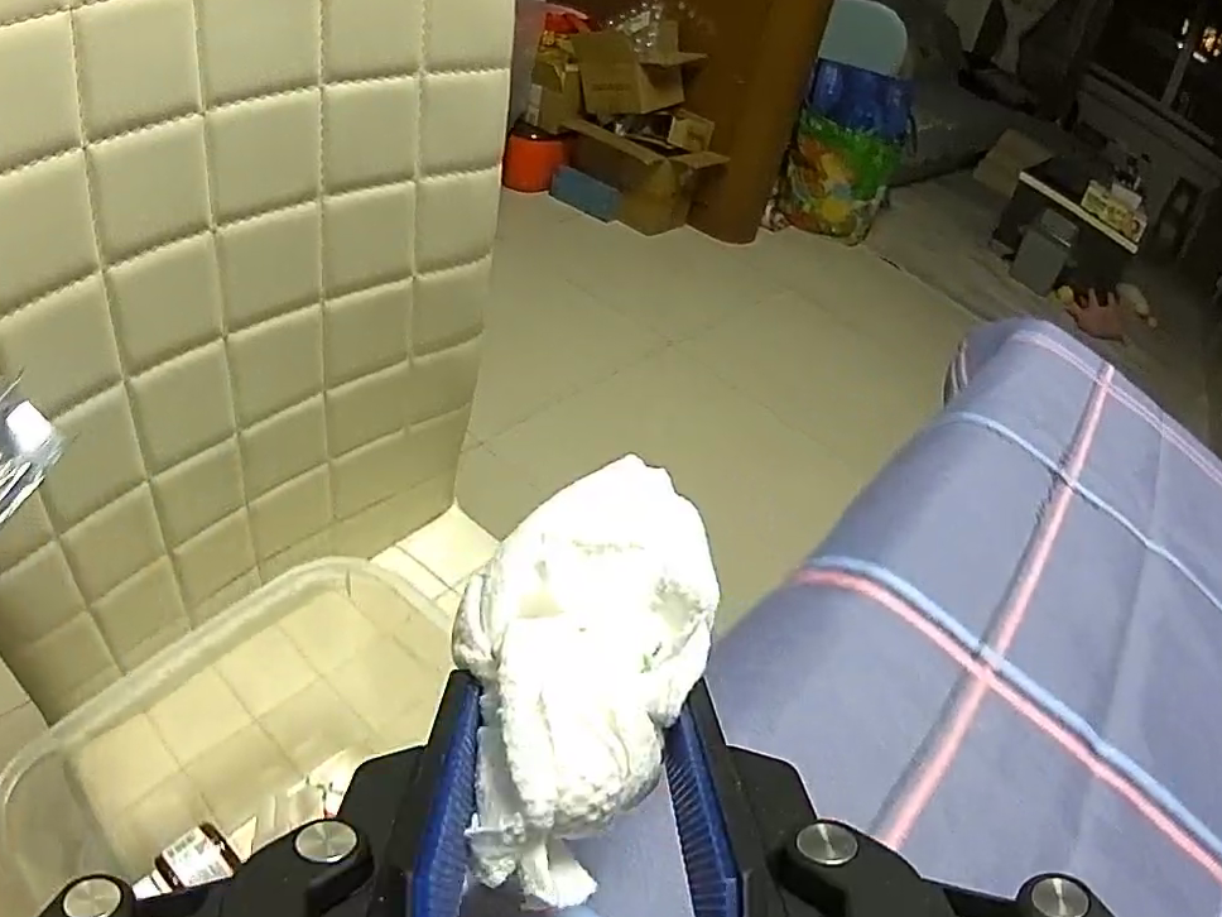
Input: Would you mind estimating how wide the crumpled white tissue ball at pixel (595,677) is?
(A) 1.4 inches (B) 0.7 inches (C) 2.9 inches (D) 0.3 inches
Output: A
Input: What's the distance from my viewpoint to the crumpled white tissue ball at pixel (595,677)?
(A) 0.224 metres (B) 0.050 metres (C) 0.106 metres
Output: C
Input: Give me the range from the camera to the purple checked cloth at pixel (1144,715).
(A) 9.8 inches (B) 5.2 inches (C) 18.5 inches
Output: A
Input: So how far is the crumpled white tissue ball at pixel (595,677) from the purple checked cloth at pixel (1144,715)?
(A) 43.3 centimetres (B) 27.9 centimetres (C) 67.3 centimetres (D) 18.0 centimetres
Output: B
